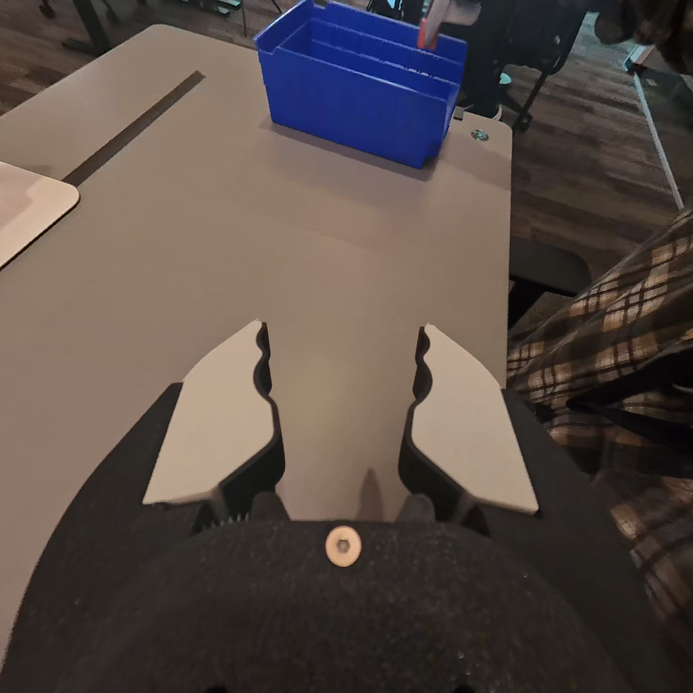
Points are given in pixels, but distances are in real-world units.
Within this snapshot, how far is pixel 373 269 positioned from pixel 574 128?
2.883 metres

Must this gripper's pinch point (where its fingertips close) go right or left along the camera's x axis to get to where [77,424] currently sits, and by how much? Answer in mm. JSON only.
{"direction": "left", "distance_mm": 235}

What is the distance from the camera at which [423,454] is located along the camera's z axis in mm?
70

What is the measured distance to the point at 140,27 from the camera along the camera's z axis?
2.050m

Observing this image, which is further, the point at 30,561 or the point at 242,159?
the point at 242,159

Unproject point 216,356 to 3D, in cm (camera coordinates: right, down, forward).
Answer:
(-4.5, 0.3, 10.0)

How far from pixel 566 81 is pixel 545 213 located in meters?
1.906

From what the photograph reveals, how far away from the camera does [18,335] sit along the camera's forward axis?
283mm

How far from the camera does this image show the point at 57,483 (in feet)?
0.770

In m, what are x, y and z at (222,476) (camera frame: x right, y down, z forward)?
(-0.027, 0.028, 0.064)

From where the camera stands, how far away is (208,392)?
8.5cm

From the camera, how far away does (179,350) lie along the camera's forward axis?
296mm

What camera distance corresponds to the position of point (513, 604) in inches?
1.72

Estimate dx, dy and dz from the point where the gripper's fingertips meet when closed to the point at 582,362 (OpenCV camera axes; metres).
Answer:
(0.230, 0.025, 0.139)

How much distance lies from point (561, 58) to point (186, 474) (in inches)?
96.67

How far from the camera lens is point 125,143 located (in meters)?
0.423

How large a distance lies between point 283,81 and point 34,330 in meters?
0.453

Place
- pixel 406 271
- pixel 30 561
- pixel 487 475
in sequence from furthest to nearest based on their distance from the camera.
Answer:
pixel 406 271 > pixel 30 561 > pixel 487 475

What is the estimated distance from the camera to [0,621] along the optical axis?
0.645 feet

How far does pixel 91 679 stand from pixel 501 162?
680mm

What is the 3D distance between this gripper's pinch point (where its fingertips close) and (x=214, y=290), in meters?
0.247

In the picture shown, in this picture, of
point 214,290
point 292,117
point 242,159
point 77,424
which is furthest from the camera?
point 292,117

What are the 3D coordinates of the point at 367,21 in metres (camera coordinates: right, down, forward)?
(0.035, -0.549, 0.492)

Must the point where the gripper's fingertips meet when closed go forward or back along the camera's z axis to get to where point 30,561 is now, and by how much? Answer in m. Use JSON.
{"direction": "forward", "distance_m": 0.068}

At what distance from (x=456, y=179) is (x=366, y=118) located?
172mm

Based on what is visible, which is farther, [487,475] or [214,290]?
[214,290]

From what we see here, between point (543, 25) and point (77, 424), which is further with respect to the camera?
point (543, 25)
